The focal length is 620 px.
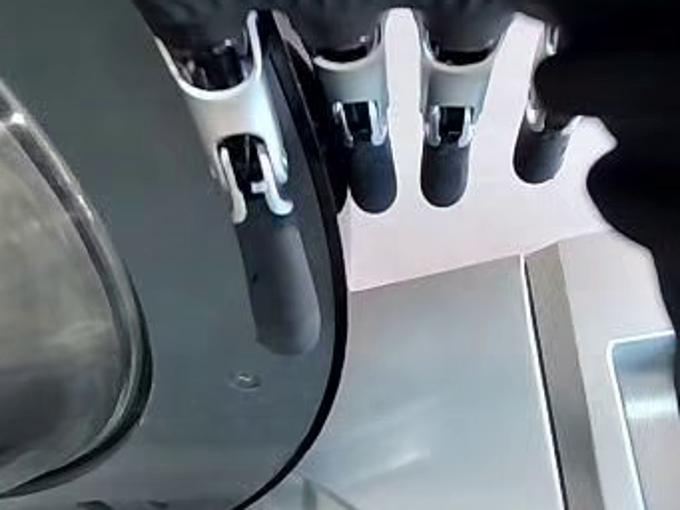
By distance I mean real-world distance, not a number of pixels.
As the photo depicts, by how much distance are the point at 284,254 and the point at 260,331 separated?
1.29 inches

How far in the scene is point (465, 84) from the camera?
0.137 m

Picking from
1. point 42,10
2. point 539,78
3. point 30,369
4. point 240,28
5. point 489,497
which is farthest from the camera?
point 489,497

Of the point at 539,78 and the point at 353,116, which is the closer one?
the point at 539,78

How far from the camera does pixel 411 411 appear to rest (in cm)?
31.9

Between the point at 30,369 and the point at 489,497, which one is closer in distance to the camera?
the point at 30,369

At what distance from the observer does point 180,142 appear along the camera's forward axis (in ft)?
0.538

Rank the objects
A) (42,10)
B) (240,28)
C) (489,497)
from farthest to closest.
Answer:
1. (489,497)
2. (42,10)
3. (240,28)

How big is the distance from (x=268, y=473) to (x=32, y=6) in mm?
170

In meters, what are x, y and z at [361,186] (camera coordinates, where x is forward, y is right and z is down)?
(0.184, 0.007, -0.020)

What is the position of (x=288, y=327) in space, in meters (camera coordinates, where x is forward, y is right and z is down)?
(0.180, -0.014, 0.021)

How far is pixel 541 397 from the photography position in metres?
0.290

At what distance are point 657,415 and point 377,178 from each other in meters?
0.184

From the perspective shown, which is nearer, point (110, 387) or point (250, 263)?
point (250, 263)

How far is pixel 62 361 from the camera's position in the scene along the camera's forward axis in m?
0.215

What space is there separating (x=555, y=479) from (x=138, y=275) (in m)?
0.204

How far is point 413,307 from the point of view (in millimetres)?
336

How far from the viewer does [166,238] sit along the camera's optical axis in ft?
0.613

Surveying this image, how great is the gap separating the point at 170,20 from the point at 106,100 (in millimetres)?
67

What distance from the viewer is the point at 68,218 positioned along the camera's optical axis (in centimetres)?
18.8

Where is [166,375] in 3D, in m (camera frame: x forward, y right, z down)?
(0.218, -0.058, 0.041)

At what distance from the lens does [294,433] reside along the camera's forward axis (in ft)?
0.707

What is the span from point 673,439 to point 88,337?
0.796 ft
